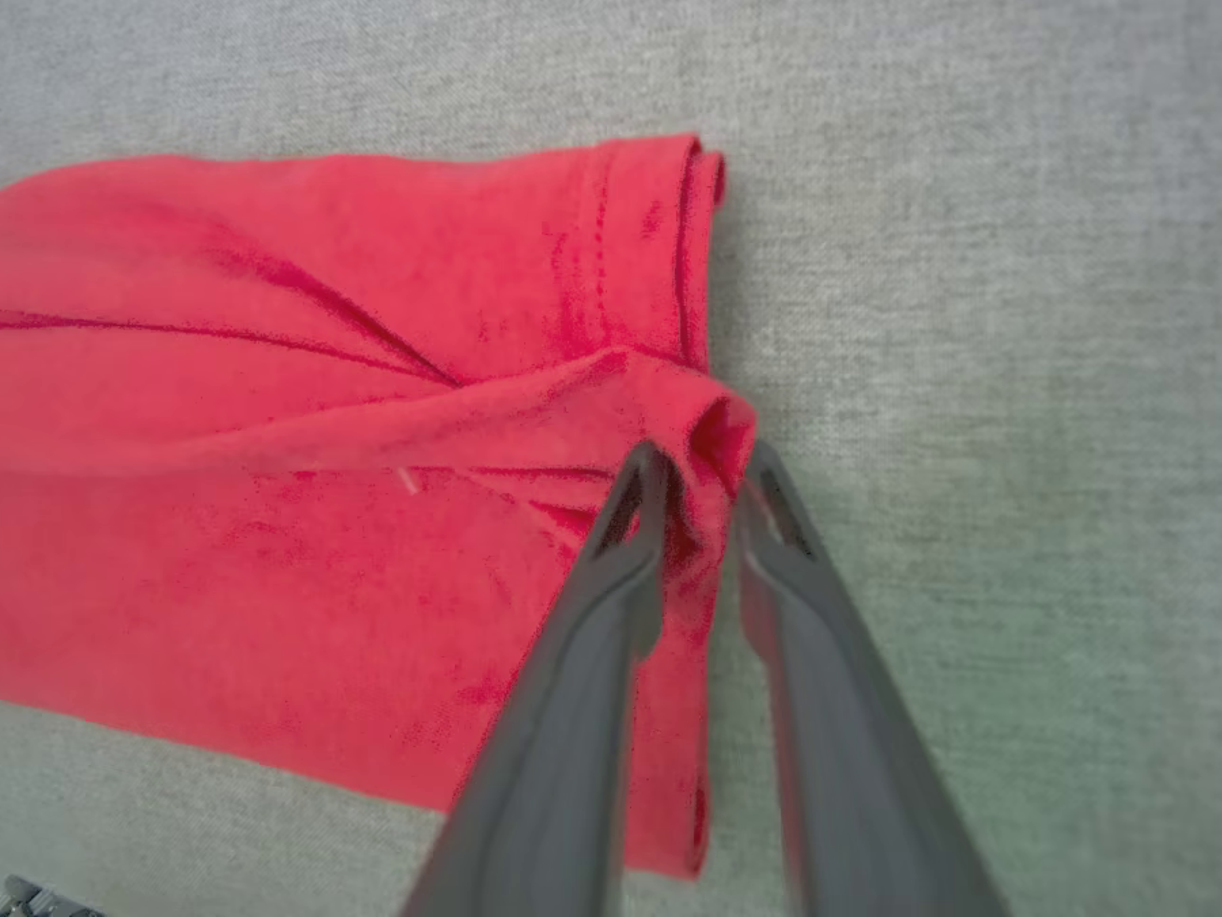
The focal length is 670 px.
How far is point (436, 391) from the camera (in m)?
0.123
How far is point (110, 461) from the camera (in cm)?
14.2
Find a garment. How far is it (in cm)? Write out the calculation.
Pixel: (243, 398)
Opposite edges: (289, 160), (289, 769)
Size in the image = 769 - 160 = 609 px
Physical size ≈ 12.6 cm
Distance = focal length · physical size / size in the image = 670 · 12.6 / 609 = 13.9 cm
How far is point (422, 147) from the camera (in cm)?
13.8
